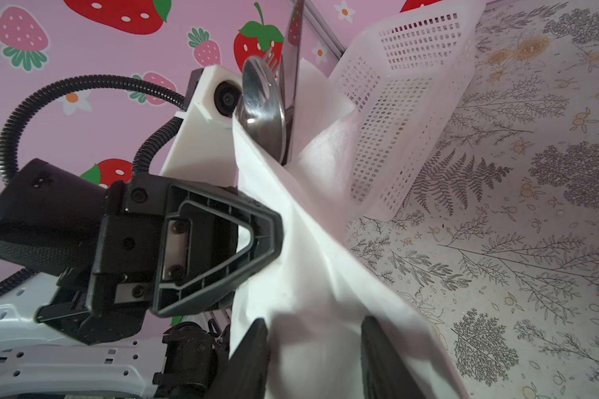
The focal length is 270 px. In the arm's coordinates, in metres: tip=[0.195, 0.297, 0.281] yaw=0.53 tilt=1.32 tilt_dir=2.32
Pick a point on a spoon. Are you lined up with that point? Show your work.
Spoon: pixel (258, 111)
Spot straight below the gripper: (311, 333)
Gap right in the picture ≈ 0.008 m, after correcting for the viewing angle (in raw pixels, the point is left of the landing spot)
Gap up in the picture ≈ 0.072 m
Picture right, in the arm's axes = (cos(yaw), sin(yaw)) = (cos(0.53), sin(0.53)) = (0.863, 0.506)
Picture up, in the arm's axes = (-sin(yaw), cos(yaw)) = (-0.506, 0.863)
Move = gap right × picture right + gap up × picture up = 0.008 × (0.863, 0.506) + 0.072 × (-0.506, 0.863) = (-0.030, 0.066) m
Target = tip + move = (0.195, 0.297) + (-0.030, 0.066) = (0.165, 0.363) m
Length of the move = √((-0.030)² + 0.066²) = 0.072 m
Lined up (within 0.02 m)? 0.072 ≥ 0.02, so no
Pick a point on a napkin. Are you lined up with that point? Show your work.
Napkin: pixel (314, 293)
Spot straight below the gripper: (311, 333)
Gap right in the picture ≈ 0.009 m
Gap up in the picture ≈ 0.009 m
Picture right, in the arm's axes = (cos(yaw), sin(yaw)) = (cos(0.53), sin(0.53)) = (0.863, 0.506)
Picture up, in the arm's axes = (-sin(yaw), cos(yaw)) = (-0.506, 0.863)
Move = gap right × picture right + gap up × picture up = 0.009 × (0.863, 0.506) + 0.009 × (-0.506, 0.863) = (0.003, 0.012) m
Target = tip + move = (0.195, 0.297) + (0.003, 0.012) = (0.198, 0.309) m
Length of the move = √(0.003² + 0.012²) = 0.012 m
Lined up (within 0.02 m)? 0.012 < 0.02, so yes
